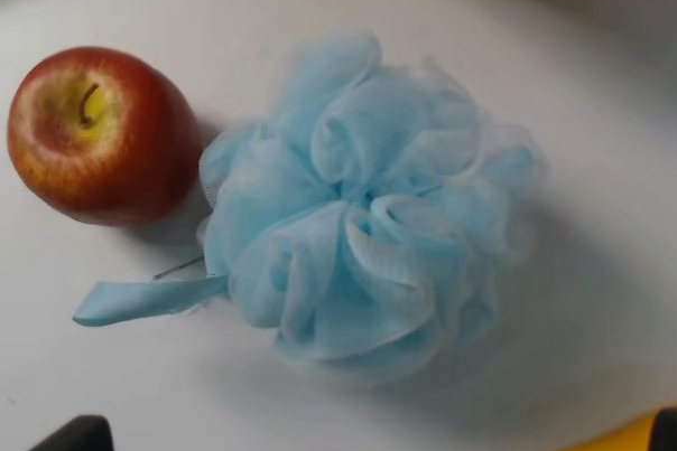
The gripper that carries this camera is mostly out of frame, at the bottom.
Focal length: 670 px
Question: left or right to line up w/ the apple at pixel (101, 134)? Use a full sentence.
Answer: In the photo, the apple at pixel (101, 134) is found to the left of the gripper.

Question: gap between jaw tips and the pouf at pixel (364, 212)? Use a full sentence.
Answer: The separation between the fingertips and the pouf at pixel (364, 212) measures 127 mm.

Question: Determine, in the wrist camera frame, whether the TCP must shift up or down to point straight at the apple at pixel (101, 134). Use a full sentence.
Answer: Seen from the hand camera, aiming at the apple at pixel (101, 134) calls for a shift up.

Question: How much further along its pointing direction must the tool tip go to reach the level of the apple at pixel (101, 134)? Use a full sentence.
Answer: Only counting the approach direction, the apple at pixel (101, 134) is forward of the fingertip plane by 178 mm.

